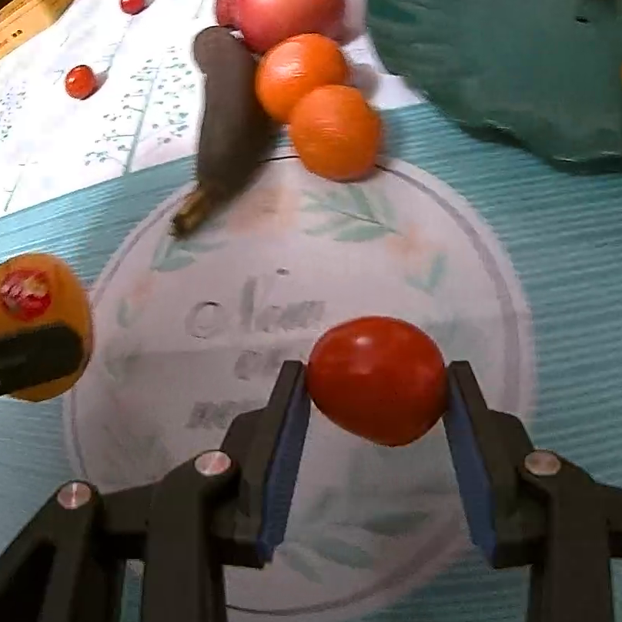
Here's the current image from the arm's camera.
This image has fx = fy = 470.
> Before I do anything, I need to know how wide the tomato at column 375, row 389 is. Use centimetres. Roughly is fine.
roughly 3 centimetres
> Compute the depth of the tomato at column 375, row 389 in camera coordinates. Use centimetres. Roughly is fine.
roughly 10 centimetres
